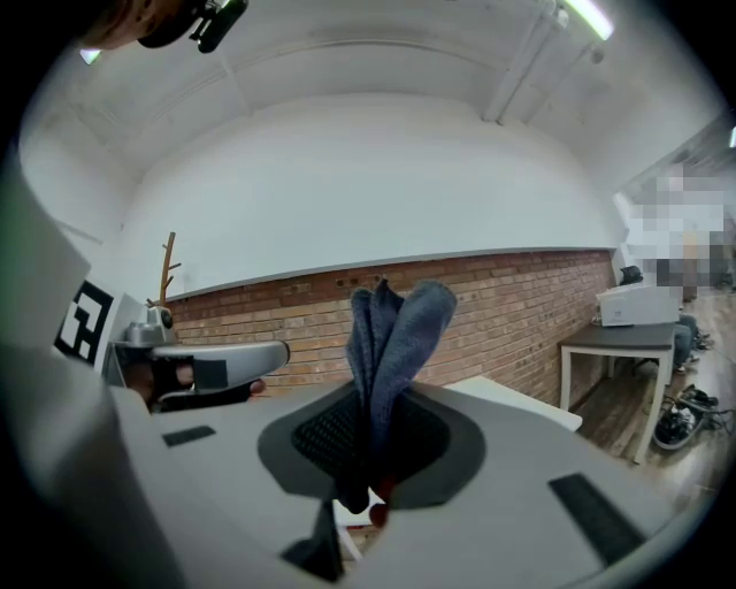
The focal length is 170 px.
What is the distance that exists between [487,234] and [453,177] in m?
0.399

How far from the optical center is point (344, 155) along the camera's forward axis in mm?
860

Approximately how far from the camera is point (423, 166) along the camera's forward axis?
2.868ft

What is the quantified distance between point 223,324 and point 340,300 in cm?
72.5

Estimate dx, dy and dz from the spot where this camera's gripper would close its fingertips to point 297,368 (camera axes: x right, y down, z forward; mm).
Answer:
(-376, 331, 697)

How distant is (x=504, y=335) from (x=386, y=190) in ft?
3.478

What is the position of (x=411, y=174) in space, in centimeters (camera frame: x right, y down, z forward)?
(21.7, -67.3, 85.7)

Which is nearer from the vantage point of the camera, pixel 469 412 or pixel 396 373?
pixel 469 412

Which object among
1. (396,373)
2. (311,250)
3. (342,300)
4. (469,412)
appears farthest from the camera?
(342,300)

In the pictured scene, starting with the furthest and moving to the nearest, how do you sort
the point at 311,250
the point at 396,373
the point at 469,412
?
the point at 311,250 → the point at 396,373 → the point at 469,412

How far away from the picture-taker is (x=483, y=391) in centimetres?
65.5

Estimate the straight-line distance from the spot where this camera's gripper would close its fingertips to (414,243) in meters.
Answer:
0.767

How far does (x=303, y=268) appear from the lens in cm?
74.7

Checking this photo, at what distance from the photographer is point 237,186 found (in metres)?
0.804

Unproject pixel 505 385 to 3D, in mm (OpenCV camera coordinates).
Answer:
(800, 558, 823)

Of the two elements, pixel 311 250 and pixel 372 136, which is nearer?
pixel 311 250

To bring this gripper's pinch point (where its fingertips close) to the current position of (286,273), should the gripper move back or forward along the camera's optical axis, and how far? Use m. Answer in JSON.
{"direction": "forward", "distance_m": 0.645}

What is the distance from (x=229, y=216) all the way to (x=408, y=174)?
1.045 metres

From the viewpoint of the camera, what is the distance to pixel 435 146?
915 mm

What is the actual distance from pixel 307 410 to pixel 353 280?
84.0 centimetres

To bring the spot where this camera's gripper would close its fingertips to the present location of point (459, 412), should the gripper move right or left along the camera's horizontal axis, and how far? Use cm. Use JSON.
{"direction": "right", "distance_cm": 4.2}

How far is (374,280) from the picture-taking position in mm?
895

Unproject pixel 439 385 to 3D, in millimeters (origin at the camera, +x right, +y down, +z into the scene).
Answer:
(353, 486, 816)

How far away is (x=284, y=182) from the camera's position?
81.5 cm

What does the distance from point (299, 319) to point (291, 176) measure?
31.44 inches

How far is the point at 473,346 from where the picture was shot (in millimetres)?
857

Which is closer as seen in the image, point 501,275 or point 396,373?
point 396,373
